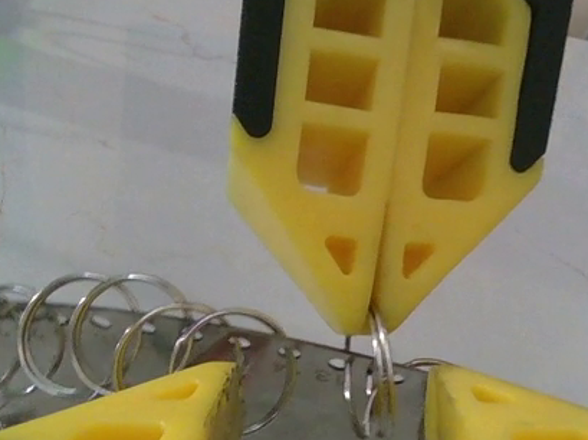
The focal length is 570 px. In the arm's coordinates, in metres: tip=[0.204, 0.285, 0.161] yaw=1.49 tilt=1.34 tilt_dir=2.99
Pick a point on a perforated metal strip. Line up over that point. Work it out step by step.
Perforated metal strip: pixel (302, 396)
Spot straight below the gripper: (315, 422)
Offset right in the image ≈ -0.002 m
Offset up in the image ≈ 0.005 m
Image right, in the arm's axes = (cos(yaw), sin(yaw)) = (cos(1.49), sin(1.49)) = (0.081, 0.997)
Image up, in the arm's axes = (-sin(yaw), cos(yaw)) = (-0.997, 0.081)
Move = offset right · image right + offset up · image up = -0.002 · (0.081, 0.997) + 0.005 · (-0.997, 0.081) = (-0.005, -0.002) m
Target = tip + move = (0.204, 0.285) + (-0.005, -0.002) = (0.199, 0.283) m
Length of the move = √((-0.005)² + (-0.002)²) = 0.005 m
Lined up already (within 0.02 m)? 0.005 < 0.02, so yes
